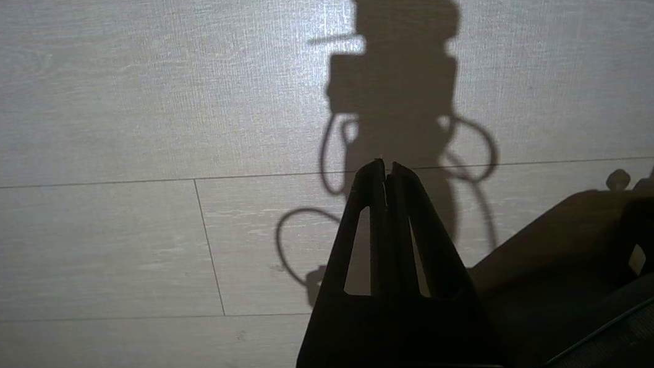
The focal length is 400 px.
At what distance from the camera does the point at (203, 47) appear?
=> 42.0 cm
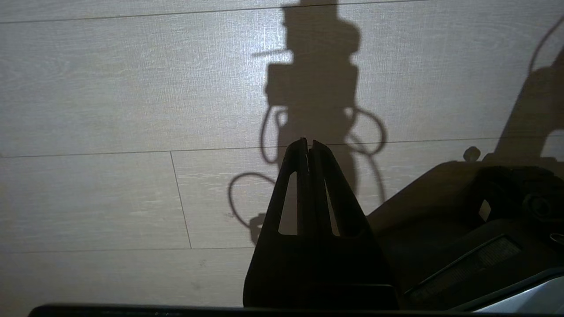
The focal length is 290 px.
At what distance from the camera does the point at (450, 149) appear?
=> 45.5 cm
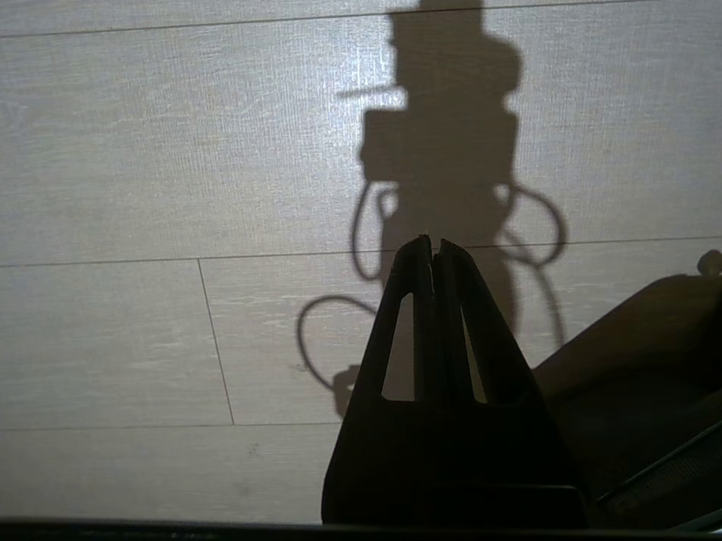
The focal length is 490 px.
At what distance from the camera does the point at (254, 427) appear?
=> 54.6 cm
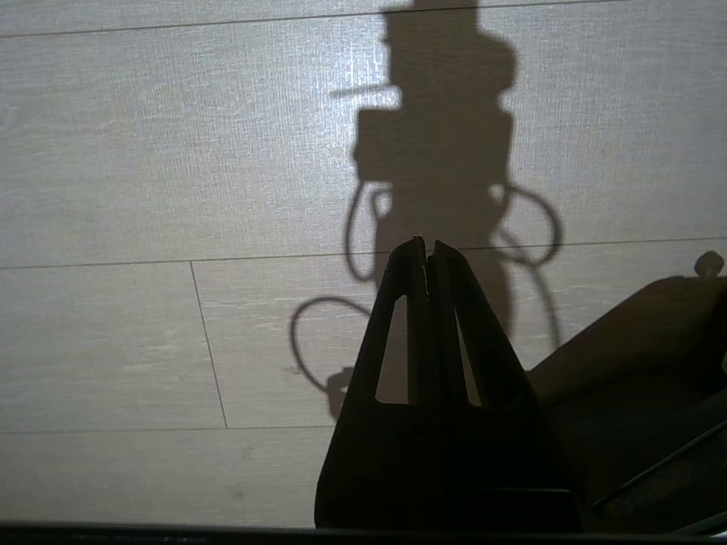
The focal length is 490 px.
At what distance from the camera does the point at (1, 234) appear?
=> 47.4 cm
